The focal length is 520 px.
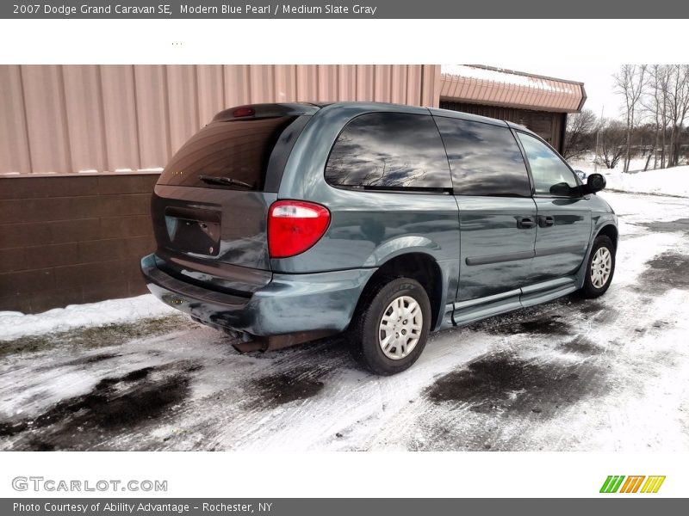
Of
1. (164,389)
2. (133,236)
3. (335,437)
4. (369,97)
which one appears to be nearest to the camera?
(335,437)

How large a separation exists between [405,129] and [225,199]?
1.33m

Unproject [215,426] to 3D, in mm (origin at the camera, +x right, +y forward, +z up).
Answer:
(-733, 2945, -959)

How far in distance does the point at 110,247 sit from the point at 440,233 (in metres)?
3.53

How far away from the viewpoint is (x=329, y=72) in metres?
6.89

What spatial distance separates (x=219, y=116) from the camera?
12.3ft

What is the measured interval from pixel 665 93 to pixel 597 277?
23114 mm

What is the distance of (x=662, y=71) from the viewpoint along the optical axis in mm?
21109

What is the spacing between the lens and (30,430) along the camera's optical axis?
288 centimetres

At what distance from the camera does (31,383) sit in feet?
11.5

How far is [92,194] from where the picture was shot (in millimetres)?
5160

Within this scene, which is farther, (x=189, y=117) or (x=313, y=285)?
(x=189, y=117)

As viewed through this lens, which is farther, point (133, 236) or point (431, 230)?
point (133, 236)

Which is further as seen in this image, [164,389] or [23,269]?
[23,269]

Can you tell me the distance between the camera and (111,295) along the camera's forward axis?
5402mm

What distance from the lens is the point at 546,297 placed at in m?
4.75

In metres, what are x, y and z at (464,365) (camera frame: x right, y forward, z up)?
(0.89, 3.82, -0.80)

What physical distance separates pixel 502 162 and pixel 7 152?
173 inches

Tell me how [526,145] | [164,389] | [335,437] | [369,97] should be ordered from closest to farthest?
[335,437]
[164,389]
[526,145]
[369,97]

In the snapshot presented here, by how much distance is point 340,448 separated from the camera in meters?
2.75

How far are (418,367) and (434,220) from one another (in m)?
1.09

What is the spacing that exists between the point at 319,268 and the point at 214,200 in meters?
0.78

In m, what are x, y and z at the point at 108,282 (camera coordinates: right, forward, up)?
(-2.45, 5.36, -0.25)
